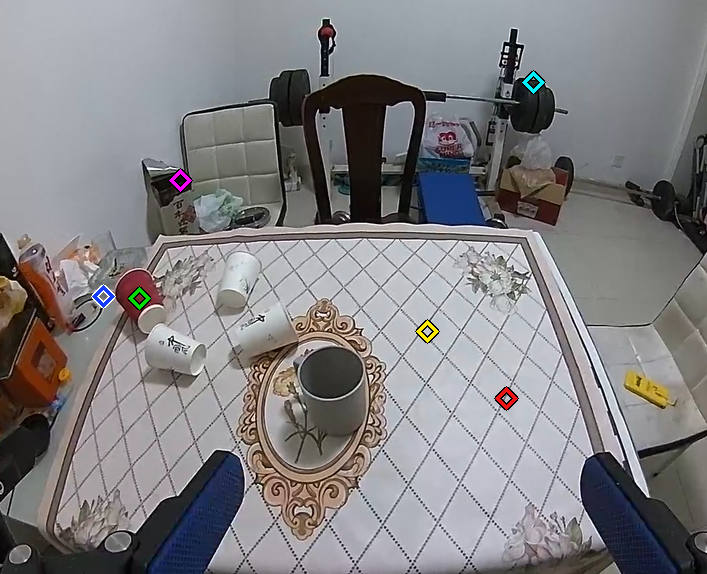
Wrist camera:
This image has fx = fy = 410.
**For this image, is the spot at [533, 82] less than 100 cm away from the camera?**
no

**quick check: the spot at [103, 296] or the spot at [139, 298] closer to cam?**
spot at [139, 298]

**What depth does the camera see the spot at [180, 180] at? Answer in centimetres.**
123.7

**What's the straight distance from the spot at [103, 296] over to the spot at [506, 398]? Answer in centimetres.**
81.8

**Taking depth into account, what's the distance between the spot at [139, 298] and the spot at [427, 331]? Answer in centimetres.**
50.7

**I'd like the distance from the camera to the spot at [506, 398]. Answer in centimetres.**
53.8

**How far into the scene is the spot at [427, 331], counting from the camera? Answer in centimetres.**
64.5

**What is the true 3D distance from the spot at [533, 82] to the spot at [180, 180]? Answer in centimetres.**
173.1

